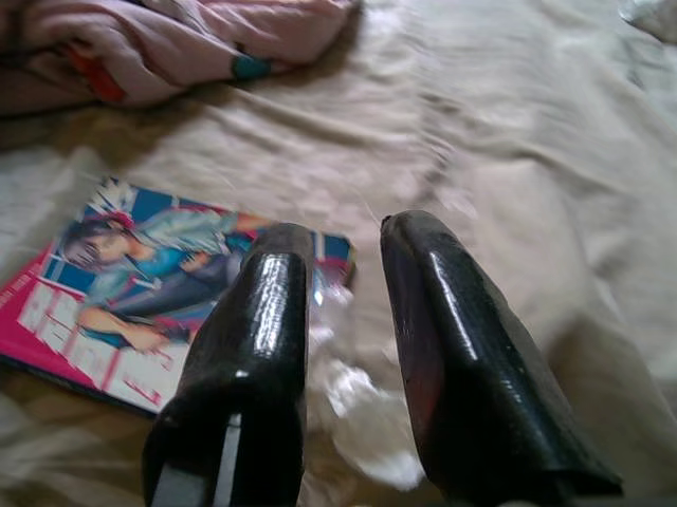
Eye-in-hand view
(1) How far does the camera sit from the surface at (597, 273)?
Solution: The surface at (597, 273) sits about 27.6 centimeters away.
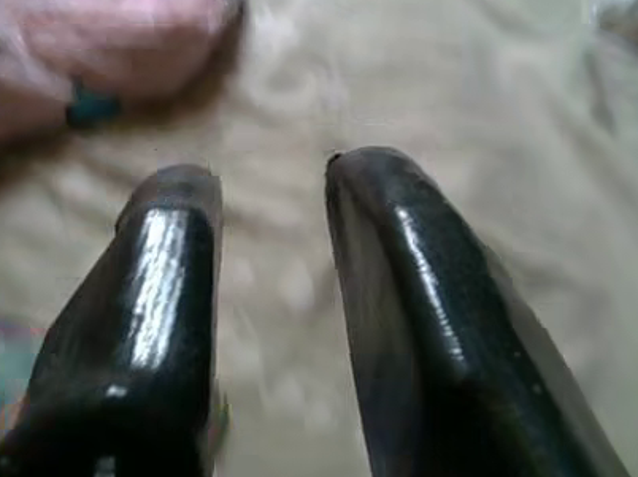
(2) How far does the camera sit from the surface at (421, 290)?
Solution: The surface at (421, 290) sits about 6.5 centimeters away.
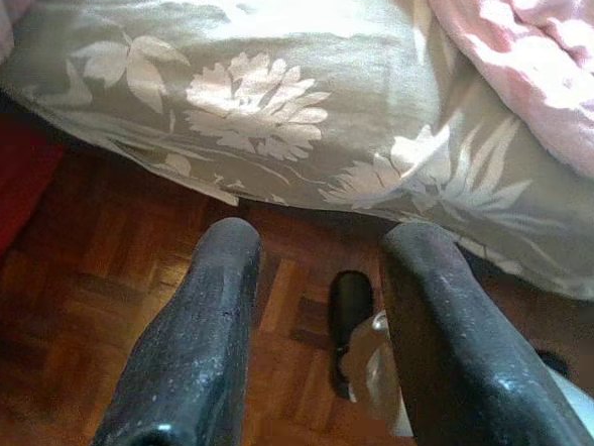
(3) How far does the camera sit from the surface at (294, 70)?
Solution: The surface at (294, 70) sits about 25.7 centimeters away.
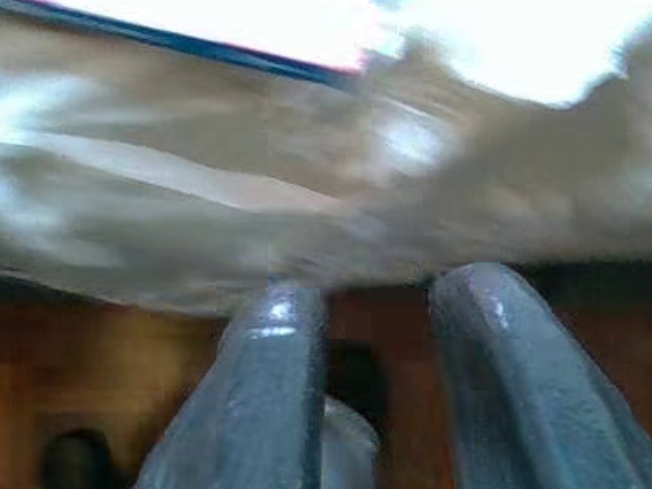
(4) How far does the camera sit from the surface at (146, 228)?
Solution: The surface at (146, 228) sits about 30.5 centimeters away.
